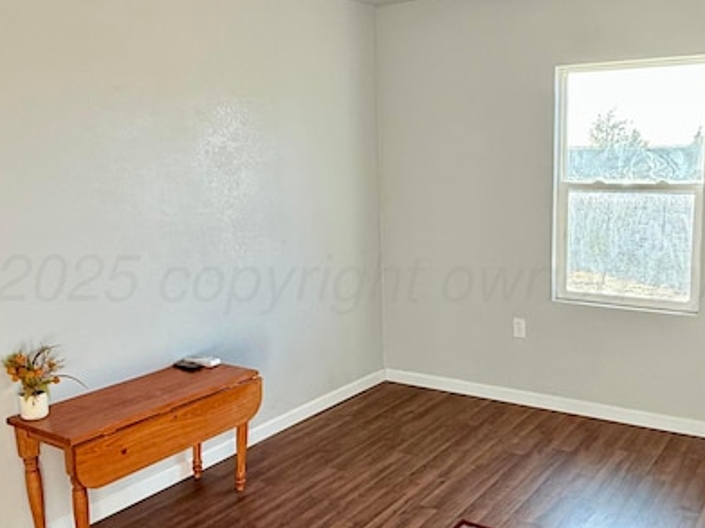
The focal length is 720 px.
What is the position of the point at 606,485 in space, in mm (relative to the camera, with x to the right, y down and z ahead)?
(1196, 1042, 3257)

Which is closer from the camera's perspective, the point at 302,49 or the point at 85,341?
the point at 85,341

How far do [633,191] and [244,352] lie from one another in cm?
230

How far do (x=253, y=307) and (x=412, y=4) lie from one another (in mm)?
2143

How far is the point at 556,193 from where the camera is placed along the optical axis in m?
4.11

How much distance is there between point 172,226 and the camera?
3.46 meters

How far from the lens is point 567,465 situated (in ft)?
11.5

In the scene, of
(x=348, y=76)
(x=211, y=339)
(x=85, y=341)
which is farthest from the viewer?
(x=348, y=76)

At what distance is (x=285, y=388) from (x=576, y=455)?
5.43ft

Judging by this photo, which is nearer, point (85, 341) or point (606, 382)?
point (85, 341)

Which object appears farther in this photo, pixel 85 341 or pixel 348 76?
pixel 348 76

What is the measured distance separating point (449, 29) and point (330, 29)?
28.4 inches

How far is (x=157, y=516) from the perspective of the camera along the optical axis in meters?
3.20

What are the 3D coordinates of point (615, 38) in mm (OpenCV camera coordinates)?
(1410, -1206, 3765)

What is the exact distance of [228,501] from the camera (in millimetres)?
3290

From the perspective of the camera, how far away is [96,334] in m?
3.18

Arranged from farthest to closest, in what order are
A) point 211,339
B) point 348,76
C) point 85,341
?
1. point 348,76
2. point 211,339
3. point 85,341

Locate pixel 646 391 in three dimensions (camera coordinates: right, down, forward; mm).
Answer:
(1659, 722, 3908)

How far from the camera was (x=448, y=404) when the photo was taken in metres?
4.46

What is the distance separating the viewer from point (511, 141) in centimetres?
423

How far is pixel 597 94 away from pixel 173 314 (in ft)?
8.41

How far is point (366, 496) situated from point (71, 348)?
4.74 ft

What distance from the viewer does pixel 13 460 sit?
9.49 ft
